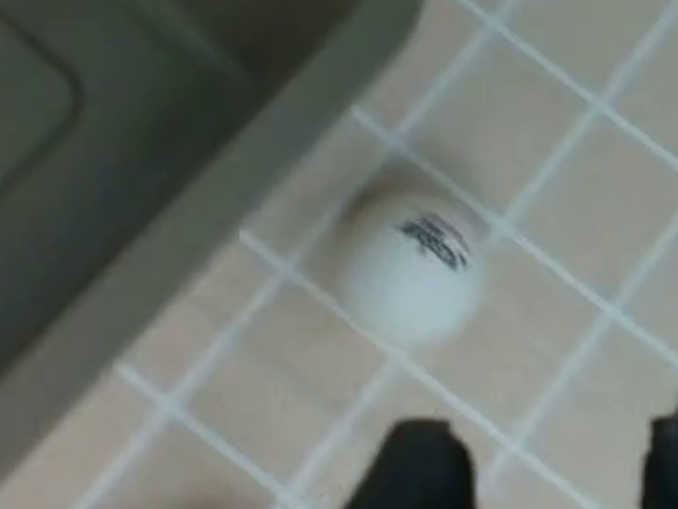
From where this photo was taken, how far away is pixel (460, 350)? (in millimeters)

435

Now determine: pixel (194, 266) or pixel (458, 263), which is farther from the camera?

pixel (458, 263)

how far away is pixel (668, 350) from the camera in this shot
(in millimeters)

441

